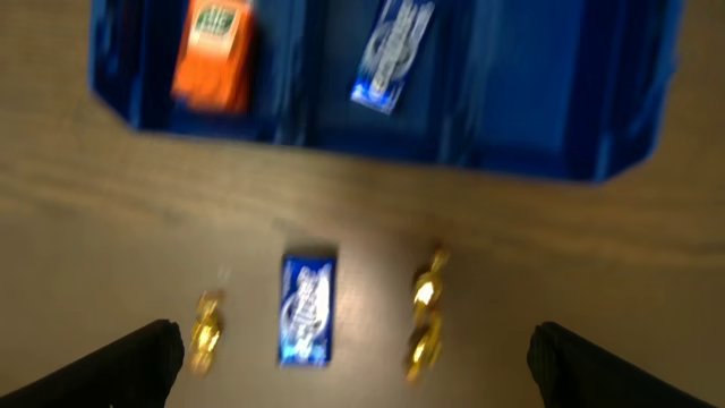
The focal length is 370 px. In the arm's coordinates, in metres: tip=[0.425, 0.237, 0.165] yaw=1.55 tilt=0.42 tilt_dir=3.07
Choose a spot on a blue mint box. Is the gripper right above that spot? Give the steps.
Blue mint box: at (308, 272)
Going straight down, the gripper lands at: (357, 229)
Gap right in the image ≈ -0.033 m
Gap up in the image ≈ -0.027 m
Image right, in the arm's axes = (cos(yaw), sin(yaw)) = (cos(1.55), sin(1.55)) = (0.021, 1.000)
Image up, in the arm's axes = (-sin(yaw), cos(yaw)) = (-1.000, 0.021)
Move = gap right × image right + gap up × image up = -0.033 × (0.021, 1.000) + (-0.027) × (-1.000, 0.021) = (0.026, -0.034) m
Target = tip + move = (0.425, 0.237) + (0.026, -0.034) = (0.451, 0.203) m
Distance to move = √(0.026² + (-0.034)²) = 0.043 m
Lined up (within 0.02 m)? 0.043 ≥ 0.02, so no
